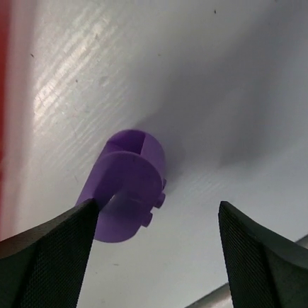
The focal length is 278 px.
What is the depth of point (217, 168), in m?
0.170
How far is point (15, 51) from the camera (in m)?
0.143
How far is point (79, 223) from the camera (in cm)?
12.3
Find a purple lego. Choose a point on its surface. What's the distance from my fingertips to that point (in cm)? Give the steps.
Where the fingertips would meet: pixel (156, 204), depth ≈ 14.9 cm
Purple lego: pixel (128, 185), depth ≈ 14.2 cm
Forward = object depth − fingertip depth = 14.2 − 14.9 = -0.7 cm
Right of the fingertips ≈ -1.4 cm
Down from the fingertips ≈ -1.0 cm
Straight-line distance = √(forward² + right² + down²) = √((-0.7)² + (-1.4)² + (-1.0)²) = 1.9 cm
